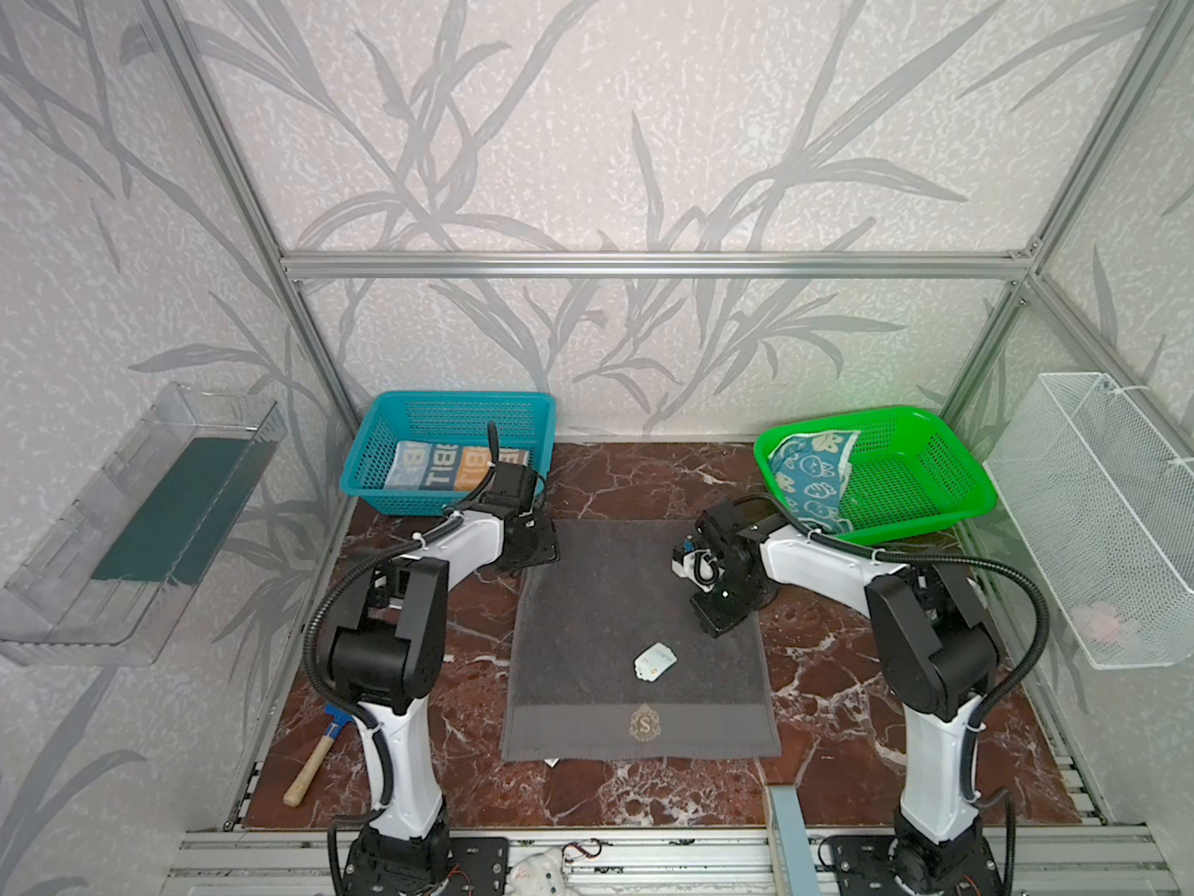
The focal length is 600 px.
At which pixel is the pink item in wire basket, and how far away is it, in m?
(1100, 621), 0.738 m
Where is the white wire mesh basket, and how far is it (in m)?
(1146, 572), 0.637 m
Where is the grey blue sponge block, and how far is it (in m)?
(801, 879), 0.698 m
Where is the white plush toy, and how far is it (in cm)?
(539, 888), 70.7 cm
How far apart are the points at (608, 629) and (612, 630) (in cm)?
0.7
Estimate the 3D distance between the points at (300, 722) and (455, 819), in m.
0.277
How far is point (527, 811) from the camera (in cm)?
80.0
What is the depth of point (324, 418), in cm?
114.7
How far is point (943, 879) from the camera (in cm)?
67.9
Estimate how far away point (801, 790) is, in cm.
81.9
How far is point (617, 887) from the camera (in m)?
0.743
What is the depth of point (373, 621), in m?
0.557
